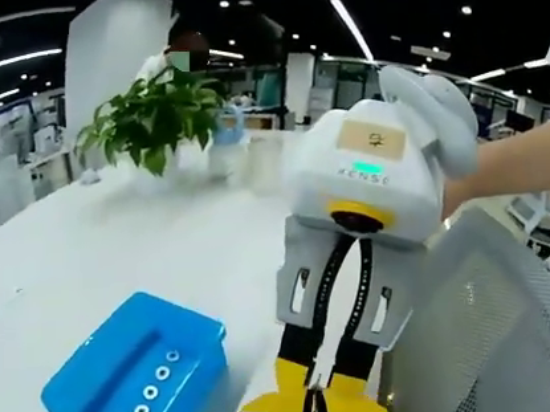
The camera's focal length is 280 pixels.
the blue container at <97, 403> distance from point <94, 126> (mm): 636
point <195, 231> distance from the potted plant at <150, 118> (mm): 290
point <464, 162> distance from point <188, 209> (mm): 575
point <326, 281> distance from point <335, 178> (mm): 76
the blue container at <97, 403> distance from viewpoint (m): 0.182
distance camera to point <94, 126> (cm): 59.2
